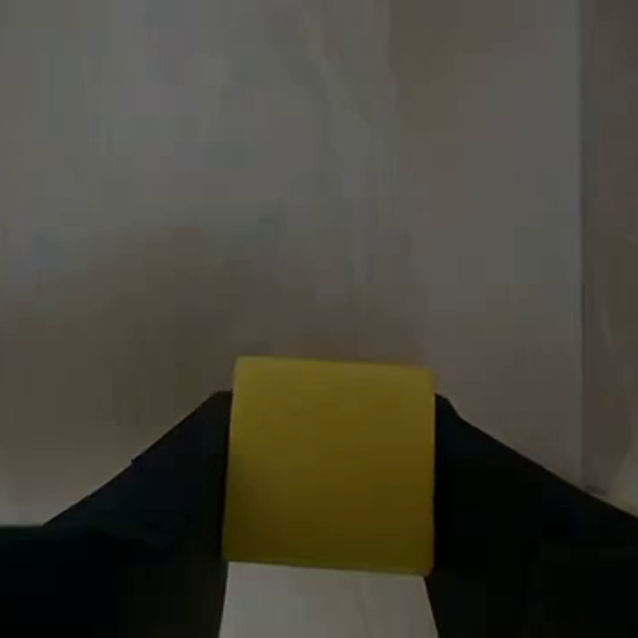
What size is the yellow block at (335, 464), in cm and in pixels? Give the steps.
True size ≈ 2.9 cm
Edge pixels: (229, 458), (433, 471)
Size in the image = √((433 - 229)² + (471 - 458)²) = 204 px
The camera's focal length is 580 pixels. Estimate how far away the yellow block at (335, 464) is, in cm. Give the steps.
Distance from the camera = focal length × true size / size in the image = 580 × 2.9 / 204 = 8.2 cm
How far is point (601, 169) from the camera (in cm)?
12.8
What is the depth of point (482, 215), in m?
0.125
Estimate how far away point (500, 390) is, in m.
0.129
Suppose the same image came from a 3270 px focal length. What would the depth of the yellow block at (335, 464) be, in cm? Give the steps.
Distance from the camera = focal length × true size / size in the image = 3270 × 2.9 / 204 = 46.5 cm
